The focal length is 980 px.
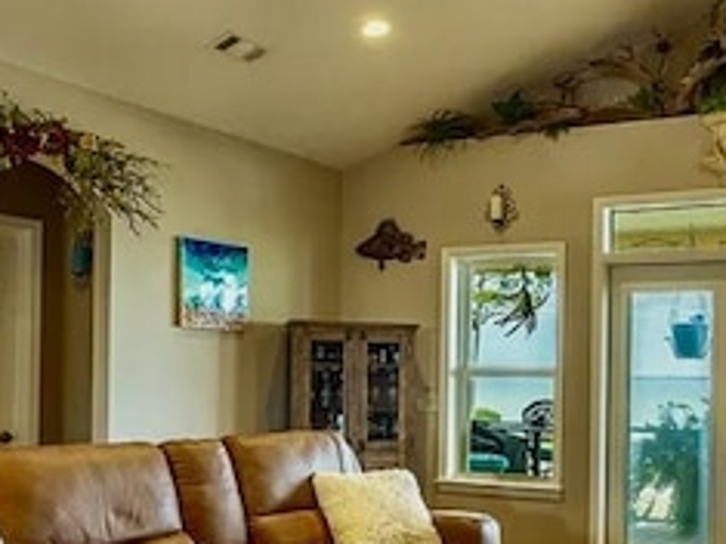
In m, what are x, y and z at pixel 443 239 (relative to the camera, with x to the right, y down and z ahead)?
(0.53, -0.20, 6.29)

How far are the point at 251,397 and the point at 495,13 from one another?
2.66m

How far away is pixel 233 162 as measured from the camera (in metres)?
6.08

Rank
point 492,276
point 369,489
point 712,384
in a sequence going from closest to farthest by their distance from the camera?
point 369,489 < point 712,384 < point 492,276

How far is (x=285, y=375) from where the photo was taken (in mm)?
6295

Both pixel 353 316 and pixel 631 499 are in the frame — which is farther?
pixel 353 316

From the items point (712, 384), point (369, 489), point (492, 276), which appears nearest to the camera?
point (369, 489)

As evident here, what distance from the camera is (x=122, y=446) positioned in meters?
4.15

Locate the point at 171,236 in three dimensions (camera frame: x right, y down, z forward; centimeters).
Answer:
(-99, -17, 569)

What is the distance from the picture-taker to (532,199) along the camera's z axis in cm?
591

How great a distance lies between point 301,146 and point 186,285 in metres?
1.22

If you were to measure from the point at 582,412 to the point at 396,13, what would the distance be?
95.6 inches

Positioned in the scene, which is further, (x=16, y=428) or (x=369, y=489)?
(x=16, y=428)

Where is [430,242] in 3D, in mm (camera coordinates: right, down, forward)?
(457, -177, 6344)

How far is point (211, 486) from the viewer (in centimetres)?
426

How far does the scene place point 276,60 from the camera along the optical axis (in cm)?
534

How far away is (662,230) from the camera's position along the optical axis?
5.51 m

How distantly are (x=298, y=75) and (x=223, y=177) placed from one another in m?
0.83

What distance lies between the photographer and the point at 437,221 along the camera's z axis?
20.7 feet

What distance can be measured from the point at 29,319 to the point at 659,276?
3515mm

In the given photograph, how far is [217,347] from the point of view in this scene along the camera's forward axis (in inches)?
233

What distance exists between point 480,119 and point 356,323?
1476mm

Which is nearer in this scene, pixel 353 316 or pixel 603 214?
pixel 603 214
